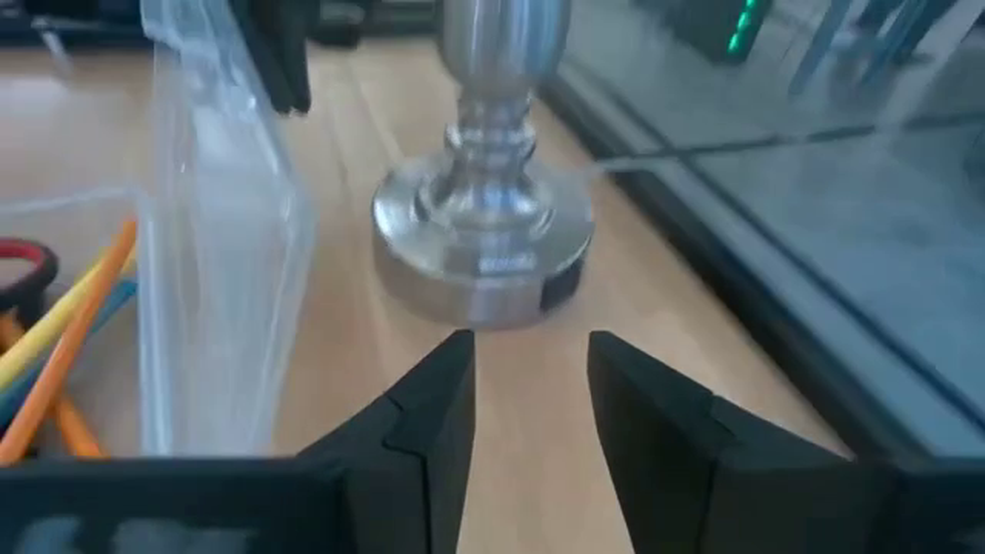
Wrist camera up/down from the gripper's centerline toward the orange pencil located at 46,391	Down.
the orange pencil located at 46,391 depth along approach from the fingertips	7.1 cm.
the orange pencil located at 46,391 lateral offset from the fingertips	Left: 18.7 cm.
